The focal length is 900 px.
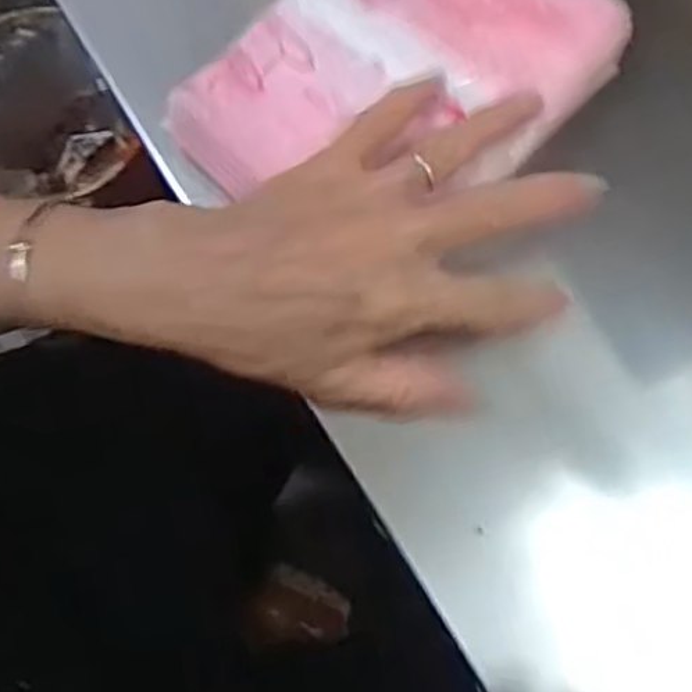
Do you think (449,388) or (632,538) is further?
(632,538)

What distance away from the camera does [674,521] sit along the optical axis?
2.596ft

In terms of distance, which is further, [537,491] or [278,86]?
[537,491]

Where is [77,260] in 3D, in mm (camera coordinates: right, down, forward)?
(-99, -31, 328)

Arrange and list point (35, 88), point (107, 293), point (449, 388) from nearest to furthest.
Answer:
point (107, 293)
point (449, 388)
point (35, 88)

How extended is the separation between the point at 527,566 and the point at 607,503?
0.311ft

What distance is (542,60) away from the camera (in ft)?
1.26

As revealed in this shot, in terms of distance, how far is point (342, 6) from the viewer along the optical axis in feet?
1.25

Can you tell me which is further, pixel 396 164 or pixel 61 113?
pixel 61 113

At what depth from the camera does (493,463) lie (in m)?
0.87

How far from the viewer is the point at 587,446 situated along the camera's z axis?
0.83 metres

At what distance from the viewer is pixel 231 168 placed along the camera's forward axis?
37.7 centimetres

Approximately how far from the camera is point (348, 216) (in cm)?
33.1

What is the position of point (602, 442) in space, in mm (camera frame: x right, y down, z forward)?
(233, 87, 825)

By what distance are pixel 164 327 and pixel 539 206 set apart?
6.00 inches

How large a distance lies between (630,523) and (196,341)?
1.950 feet

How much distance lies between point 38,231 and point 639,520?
2.096 feet

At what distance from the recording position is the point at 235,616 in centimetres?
53.8

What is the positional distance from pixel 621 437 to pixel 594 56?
0.50 m

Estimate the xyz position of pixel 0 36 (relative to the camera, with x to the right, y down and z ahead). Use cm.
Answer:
(-35.1, -31.5, 89.7)

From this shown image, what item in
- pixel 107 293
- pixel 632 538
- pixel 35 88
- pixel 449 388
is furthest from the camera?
pixel 35 88

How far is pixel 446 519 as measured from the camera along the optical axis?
89.5 cm

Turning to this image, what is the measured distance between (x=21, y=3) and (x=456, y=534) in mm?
687
